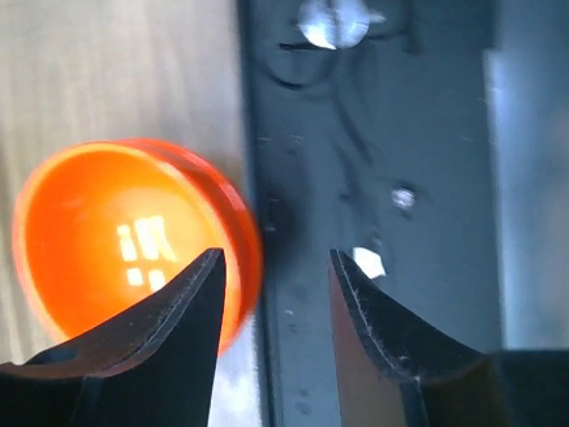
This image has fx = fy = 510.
Prompt: Is the point at column 530, row 185 more distant from the camera than 100mm? Answer yes or no.
Response: yes

Prompt: How much depth separates the point at column 150, row 378 from the point at column 29, row 268?
Response: ~163mm

Prompt: What's the range from the camera to the point at column 494, row 289?
Response: ~259mm

Prompt: What's nearer the camera in this picture, the point at column 41, row 254 or the point at column 222, row 206?
Response: the point at column 222, row 206

